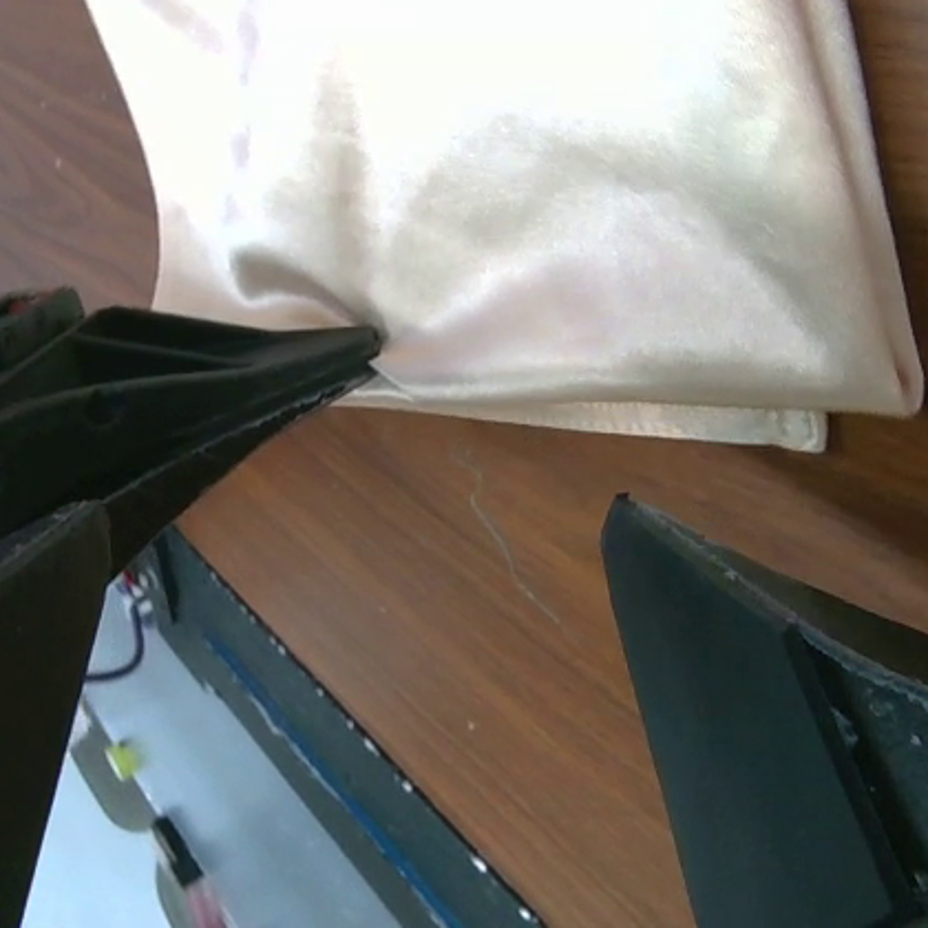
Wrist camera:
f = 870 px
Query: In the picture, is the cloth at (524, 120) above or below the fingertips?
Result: above
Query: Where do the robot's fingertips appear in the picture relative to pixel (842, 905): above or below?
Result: above
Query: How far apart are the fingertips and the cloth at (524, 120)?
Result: 8.2 cm
